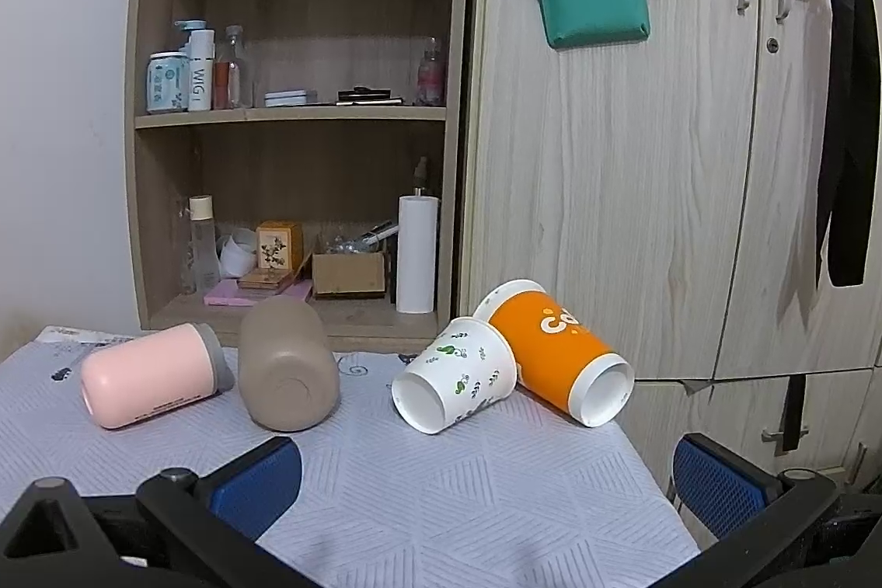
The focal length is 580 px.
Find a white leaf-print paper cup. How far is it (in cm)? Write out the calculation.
Pixel: (455, 386)
Opposite edges: (410, 426), (502, 337)
Span in the image = sqrt((502 - 410)^2 + (426 - 337)^2) = 128 px
Physical span: about 9.8 cm
Depth = focal length * physical span / span in the image = 580 * 9.8 / 128 = 44.4 cm
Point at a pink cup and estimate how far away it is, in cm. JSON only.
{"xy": [152, 376], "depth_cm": 38.2}
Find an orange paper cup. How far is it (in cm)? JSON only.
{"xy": [559, 351], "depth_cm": 44.9}
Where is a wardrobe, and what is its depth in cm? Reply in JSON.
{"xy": [726, 161], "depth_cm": 72.5}
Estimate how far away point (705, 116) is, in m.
0.703
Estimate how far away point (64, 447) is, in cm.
33.7
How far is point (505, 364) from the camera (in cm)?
44.5
